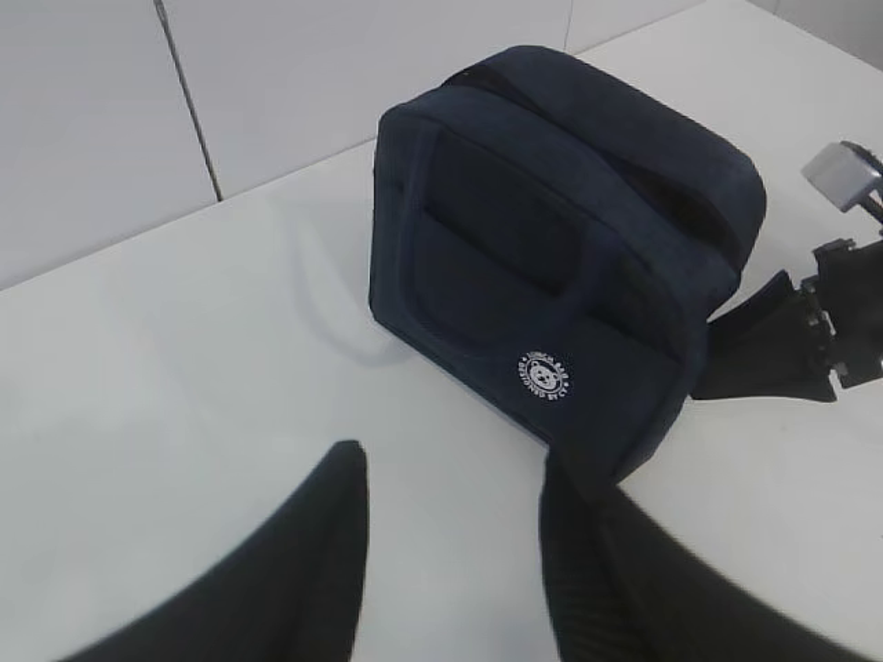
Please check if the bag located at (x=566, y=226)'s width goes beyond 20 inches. no
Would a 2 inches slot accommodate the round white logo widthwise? yes
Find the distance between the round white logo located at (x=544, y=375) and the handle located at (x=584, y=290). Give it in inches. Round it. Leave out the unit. 3
